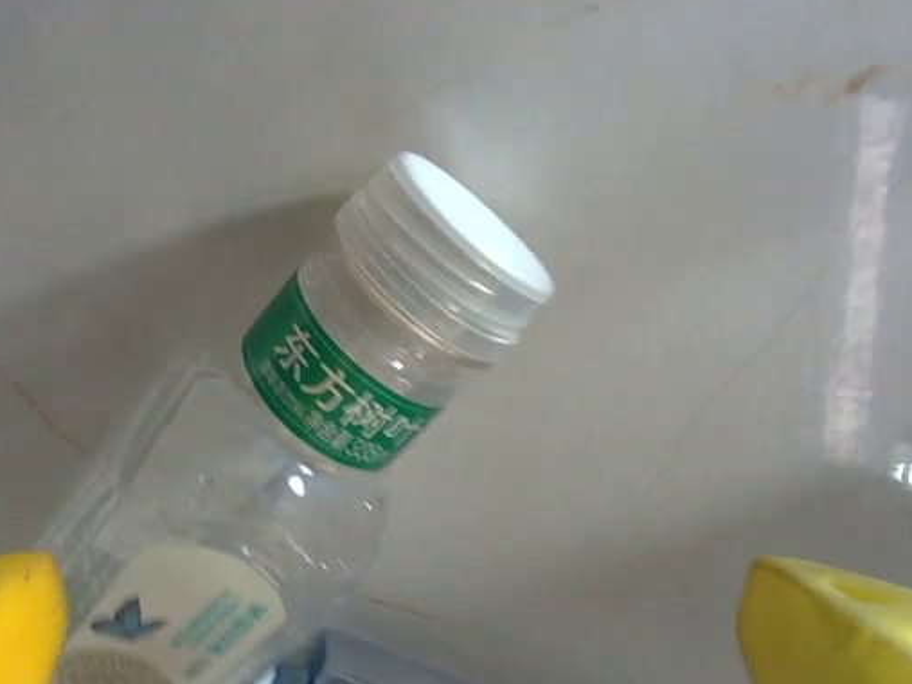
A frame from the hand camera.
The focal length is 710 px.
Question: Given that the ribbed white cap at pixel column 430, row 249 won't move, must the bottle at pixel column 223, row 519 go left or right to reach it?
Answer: Right

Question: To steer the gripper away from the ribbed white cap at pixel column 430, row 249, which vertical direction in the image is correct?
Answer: Down

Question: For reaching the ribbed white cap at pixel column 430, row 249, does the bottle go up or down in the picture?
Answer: Up

